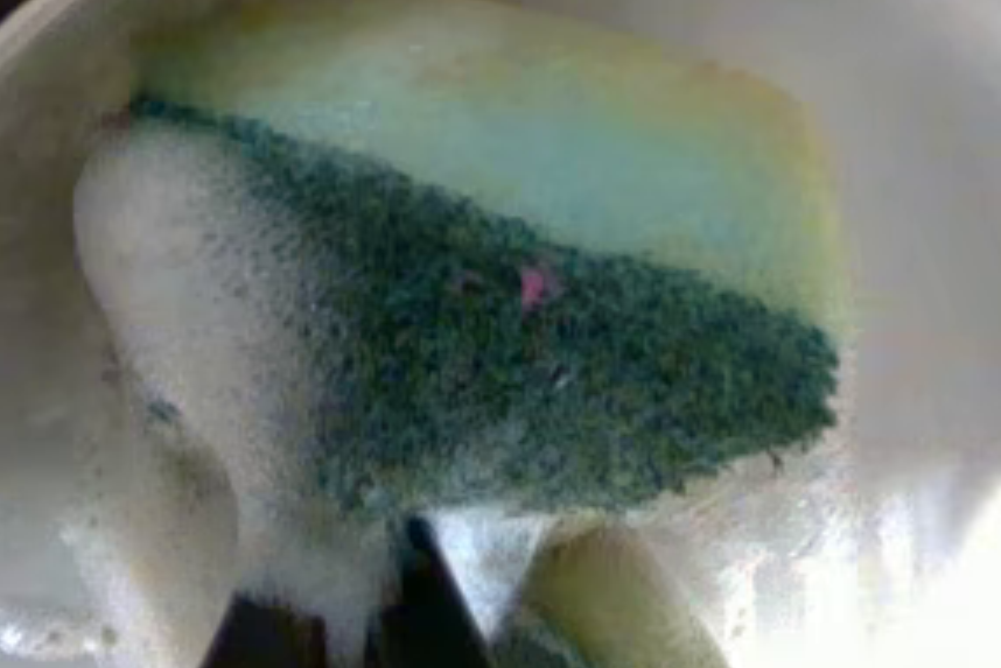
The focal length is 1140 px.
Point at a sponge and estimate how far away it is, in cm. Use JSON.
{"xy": [544, 187], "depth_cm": 8.4}
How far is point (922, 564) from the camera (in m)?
0.140
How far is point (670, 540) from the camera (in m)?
0.124
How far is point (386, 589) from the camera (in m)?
0.078
